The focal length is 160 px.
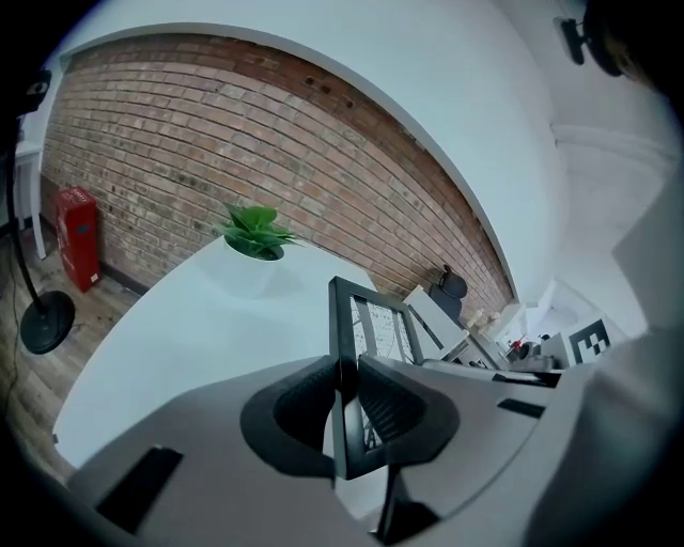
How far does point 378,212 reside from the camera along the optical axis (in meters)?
0.754

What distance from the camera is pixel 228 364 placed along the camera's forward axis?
16.5 centimetres

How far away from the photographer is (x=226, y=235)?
0.211m

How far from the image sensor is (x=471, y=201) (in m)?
0.735

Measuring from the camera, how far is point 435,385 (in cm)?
6.1

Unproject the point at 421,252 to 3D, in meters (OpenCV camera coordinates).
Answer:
(0.471, -0.139, 0.932)

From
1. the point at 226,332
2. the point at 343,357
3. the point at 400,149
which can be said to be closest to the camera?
the point at 343,357

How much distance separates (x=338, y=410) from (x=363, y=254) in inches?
31.21

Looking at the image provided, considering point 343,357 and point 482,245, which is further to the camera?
point 482,245

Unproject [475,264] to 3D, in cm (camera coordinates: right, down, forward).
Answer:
(107.1, -9.0, 111.9)

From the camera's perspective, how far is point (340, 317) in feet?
0.393

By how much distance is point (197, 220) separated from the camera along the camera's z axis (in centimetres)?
56.5

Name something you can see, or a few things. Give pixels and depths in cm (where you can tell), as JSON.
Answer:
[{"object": "plant", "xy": [255, 231], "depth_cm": 21.7}, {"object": "tabletop", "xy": [192, 343]}]

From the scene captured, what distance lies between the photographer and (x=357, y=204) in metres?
0.713

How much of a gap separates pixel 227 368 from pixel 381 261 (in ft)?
2.757

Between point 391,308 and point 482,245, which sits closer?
point 391,308

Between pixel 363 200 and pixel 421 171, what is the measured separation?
345 millimetres

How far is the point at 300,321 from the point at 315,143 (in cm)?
67.4
